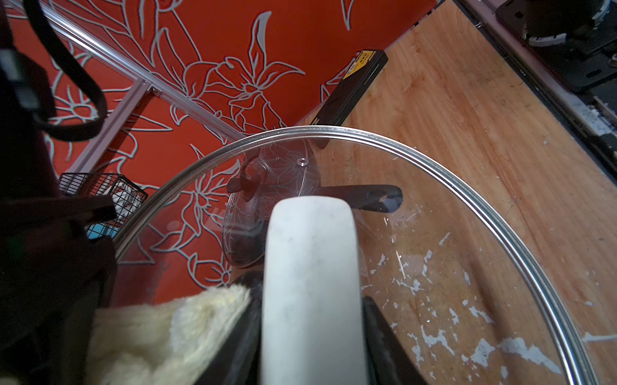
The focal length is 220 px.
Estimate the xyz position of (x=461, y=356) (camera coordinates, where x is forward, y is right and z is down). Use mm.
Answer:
(215, 148, 160)

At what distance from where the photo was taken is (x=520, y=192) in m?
0.24

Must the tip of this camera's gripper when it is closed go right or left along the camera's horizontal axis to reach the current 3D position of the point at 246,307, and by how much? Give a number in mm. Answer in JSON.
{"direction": "left", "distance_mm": 27}

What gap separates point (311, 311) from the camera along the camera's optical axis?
74 mm

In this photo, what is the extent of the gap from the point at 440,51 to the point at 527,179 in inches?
10.76

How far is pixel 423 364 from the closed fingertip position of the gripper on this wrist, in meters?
0.23

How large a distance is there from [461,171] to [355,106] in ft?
0.96

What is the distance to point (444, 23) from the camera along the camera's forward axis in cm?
41.4

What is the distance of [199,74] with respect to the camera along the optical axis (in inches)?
25.83

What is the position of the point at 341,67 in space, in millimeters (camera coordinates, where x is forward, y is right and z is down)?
(645, 86, -332)

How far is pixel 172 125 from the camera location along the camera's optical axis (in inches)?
27.07

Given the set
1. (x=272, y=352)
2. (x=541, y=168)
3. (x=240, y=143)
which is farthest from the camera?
(x=541, y=168)

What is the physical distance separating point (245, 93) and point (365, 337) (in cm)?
76.0

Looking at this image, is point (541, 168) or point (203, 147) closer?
point (541, 168)

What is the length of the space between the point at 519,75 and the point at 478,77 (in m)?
0.05

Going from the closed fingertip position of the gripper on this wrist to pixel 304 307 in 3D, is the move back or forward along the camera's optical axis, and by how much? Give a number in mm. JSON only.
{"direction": "back", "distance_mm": 20}

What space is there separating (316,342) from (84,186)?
637 mm

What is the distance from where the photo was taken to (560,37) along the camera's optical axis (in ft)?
0.86

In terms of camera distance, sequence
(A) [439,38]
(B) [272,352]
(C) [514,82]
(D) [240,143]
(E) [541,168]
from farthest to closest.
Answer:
(A) [439,38] > (C) [514,82] > (E) [541,168] > (D) [240,143] > (B) [272,352]

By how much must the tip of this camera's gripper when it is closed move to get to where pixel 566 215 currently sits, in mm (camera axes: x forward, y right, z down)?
(112, 245, -24)

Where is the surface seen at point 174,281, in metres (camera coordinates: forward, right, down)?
(0.124, -0.079, 0.051)

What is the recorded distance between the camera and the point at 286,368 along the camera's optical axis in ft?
0.22

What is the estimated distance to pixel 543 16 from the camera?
266 mm

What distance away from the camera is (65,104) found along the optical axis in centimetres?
50.8

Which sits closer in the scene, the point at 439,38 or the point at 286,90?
the point at 439,38

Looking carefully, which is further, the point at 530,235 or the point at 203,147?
the point at 203,147

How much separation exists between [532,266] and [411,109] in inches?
12.84
